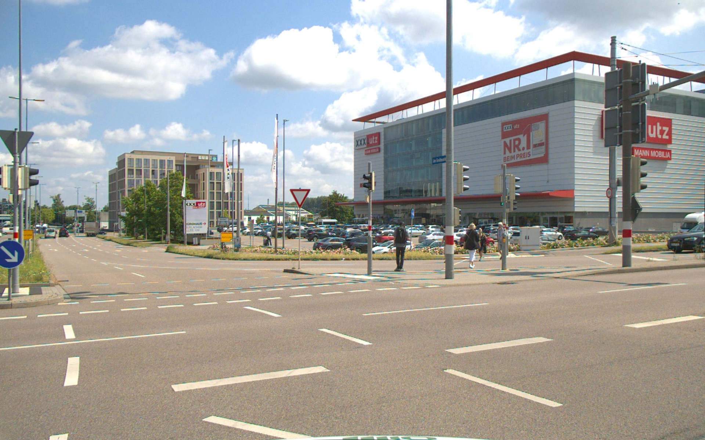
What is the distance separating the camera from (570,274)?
1678 centimetres

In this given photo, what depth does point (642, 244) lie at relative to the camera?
3257cm

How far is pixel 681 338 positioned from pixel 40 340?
863cm

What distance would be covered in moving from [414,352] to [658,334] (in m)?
3.20

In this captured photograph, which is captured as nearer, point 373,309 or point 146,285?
point 373,309

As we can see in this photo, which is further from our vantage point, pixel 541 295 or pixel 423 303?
pixel 541 295

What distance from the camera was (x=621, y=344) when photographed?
276 inches

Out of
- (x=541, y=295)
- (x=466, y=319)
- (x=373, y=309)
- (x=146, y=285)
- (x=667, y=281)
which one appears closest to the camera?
(x=466, y=319)

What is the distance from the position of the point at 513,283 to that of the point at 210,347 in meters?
9.36

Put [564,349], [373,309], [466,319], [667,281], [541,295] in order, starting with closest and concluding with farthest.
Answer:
[564,349] < [466,319] < [373,309] < [541,295] < [667,281]

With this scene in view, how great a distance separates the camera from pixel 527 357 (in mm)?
6596

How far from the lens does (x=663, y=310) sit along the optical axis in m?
9.44

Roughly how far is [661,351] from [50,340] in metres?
8.05

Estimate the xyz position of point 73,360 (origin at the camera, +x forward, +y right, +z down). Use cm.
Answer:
(695, -334, 161)

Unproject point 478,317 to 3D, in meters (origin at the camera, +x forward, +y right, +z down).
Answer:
(9.35, 1.90, 1.53)

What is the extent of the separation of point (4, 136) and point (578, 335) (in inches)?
582

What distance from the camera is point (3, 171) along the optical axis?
15273 millimetres

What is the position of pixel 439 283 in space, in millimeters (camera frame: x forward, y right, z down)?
(15152, 2073, 1635)

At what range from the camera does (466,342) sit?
7.42 meters

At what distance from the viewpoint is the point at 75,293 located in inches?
612

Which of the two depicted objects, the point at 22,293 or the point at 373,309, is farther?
the point at 22,293

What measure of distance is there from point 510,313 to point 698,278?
765 cm

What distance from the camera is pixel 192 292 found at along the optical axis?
588 inches
